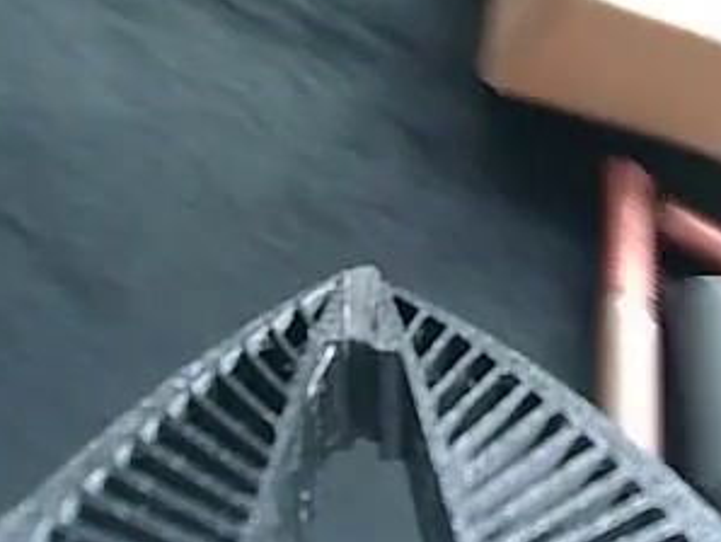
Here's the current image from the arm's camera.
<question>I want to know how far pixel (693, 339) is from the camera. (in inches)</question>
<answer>7.6 inches</answer>
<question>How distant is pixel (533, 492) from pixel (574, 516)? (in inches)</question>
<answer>0.2 inches</answer>
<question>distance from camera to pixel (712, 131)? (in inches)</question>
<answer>7.9 inches</answer>
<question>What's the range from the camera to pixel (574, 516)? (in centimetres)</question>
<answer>9.3 centimetres</answer>
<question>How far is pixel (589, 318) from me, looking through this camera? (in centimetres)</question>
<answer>19.5 centimetres</answer>
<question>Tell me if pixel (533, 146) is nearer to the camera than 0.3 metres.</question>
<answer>yes</answer>
